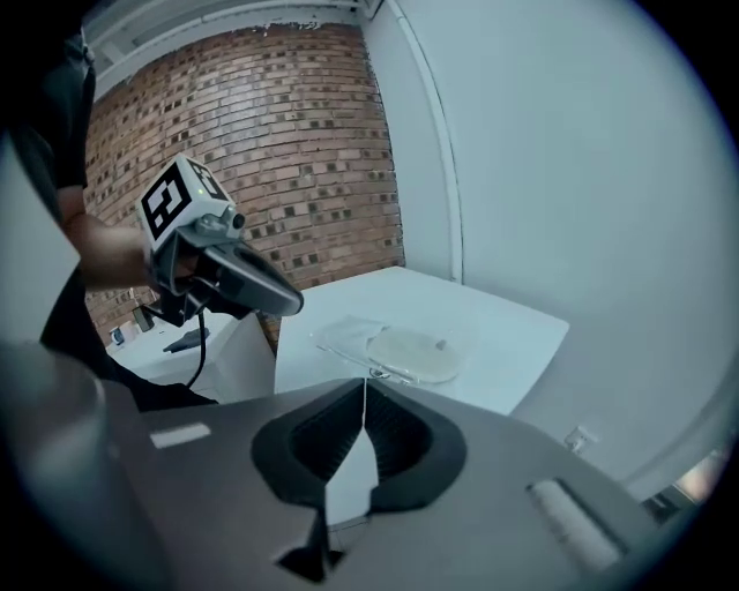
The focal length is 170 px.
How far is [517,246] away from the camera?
0.409m

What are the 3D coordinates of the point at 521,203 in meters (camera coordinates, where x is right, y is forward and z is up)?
(0.424, 0.359, 0.253)

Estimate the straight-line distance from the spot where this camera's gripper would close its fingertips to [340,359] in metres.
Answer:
0.234

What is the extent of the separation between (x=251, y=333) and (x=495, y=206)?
3.406 ft

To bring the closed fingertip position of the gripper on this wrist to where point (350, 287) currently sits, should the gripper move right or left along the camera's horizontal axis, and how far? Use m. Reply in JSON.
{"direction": "left", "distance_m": 0.068}

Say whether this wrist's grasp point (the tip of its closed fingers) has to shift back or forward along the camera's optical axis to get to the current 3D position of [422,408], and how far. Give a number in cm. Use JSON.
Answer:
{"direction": "back", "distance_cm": 3.6}

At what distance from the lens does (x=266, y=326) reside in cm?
86.1

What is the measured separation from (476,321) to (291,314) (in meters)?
0.389

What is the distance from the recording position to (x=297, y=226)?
2.557 feet

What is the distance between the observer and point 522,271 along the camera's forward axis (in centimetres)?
41.6

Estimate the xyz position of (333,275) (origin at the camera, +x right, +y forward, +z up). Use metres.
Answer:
(-0.186, 0.914, 0.106)

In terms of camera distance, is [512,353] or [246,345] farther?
[246,345]

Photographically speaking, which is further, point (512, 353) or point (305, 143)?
point (305, 143)

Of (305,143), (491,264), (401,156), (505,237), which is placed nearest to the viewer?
(505,237)

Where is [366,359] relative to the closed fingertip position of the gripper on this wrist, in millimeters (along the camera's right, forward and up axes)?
(4, 204, -66)

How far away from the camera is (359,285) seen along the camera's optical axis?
0.745 meters

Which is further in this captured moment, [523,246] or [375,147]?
[375,147]

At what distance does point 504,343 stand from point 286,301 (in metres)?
0.376

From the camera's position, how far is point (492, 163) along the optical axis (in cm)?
38.6

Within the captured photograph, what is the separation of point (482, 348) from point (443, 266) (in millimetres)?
510

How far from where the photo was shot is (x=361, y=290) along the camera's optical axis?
687 mm

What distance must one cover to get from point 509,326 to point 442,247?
0.465m

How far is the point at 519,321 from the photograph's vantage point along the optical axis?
1.086 ft

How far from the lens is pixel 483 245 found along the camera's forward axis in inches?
20.63

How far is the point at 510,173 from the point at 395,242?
0.679 m

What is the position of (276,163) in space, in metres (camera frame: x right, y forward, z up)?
(-0.429, 0.650, 0.619)

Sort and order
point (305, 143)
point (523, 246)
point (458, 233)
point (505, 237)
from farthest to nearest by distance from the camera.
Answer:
point (305, 143) → point (458, 233) → point (505, 237) → point (523, 246)
